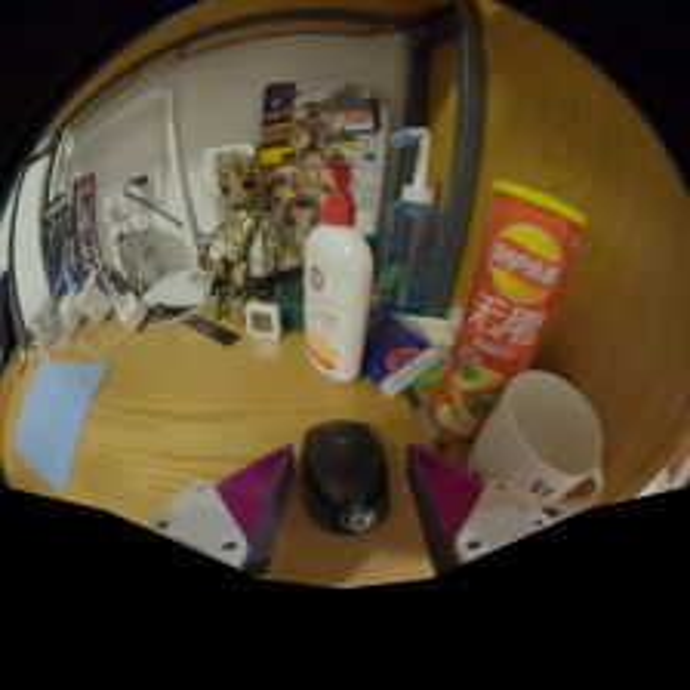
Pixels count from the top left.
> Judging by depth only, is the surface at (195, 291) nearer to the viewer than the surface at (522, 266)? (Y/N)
N
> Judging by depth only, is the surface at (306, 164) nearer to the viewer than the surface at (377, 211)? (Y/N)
Y
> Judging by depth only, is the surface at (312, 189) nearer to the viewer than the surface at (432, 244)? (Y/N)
N
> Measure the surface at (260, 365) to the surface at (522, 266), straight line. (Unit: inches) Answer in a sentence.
The surface at (260, 365) and the surface at (522, 266) sit about 10.4 inches from each other.
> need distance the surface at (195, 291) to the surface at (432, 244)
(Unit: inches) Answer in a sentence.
A string stretched from the surface at (195, 291) to the surface at (432, 244) would measure 14.5 inches.
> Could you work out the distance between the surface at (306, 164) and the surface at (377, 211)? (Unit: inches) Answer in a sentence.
The distance from the surface at (306, 164) to the surface at (377, 211) is 5.4 inches.
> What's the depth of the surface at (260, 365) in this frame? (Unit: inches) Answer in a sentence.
The distance from the camera to the surface at (260, 365) is 11.4 inches.
